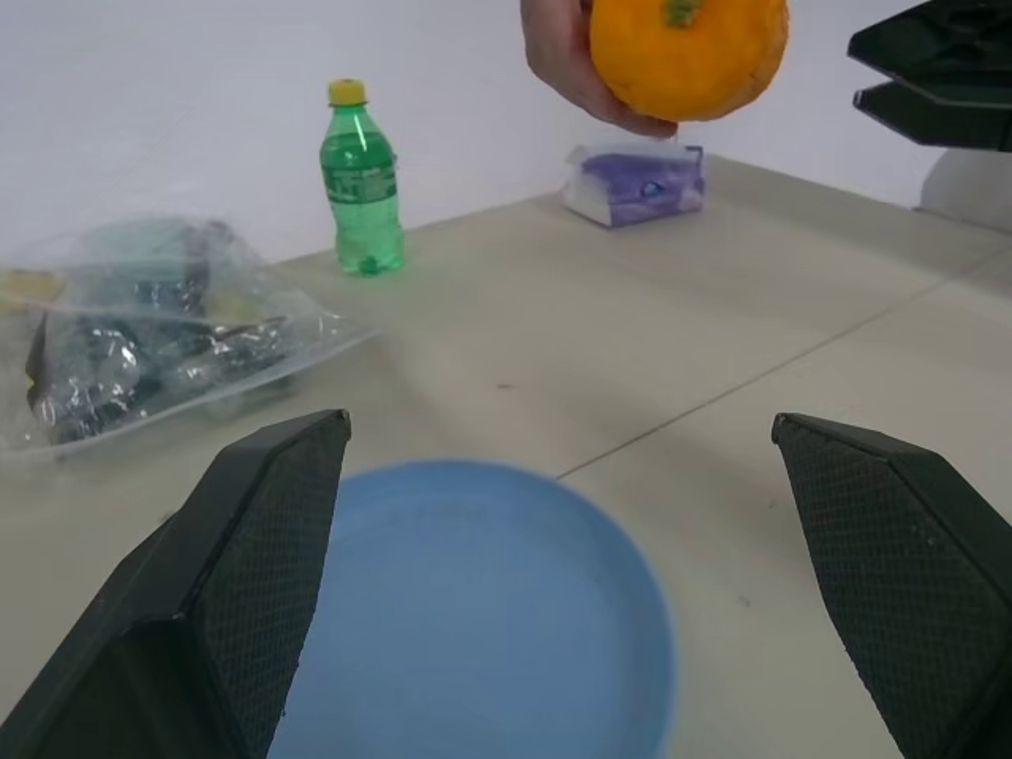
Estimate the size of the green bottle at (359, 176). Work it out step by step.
Physical size ≈ 16.6 cm
Edge pixels: (349, 80), (370, 275)
Size in pixels = sqrt((370 - 349)^2 + (275 - 80)^2) = 196 px
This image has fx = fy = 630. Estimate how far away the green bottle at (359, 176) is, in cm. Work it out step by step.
Depth = focal length * physical size / size in pixels = 630 * 16.6 / 196 = 53.4 cm
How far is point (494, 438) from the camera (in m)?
0.378
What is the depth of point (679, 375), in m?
0.428
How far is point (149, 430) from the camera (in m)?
0.403
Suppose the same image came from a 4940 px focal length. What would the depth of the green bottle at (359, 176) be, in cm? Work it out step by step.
Depth = focal length * physical size / size in pixels = 4940 * 16.6 / 196 = 418.4 cm
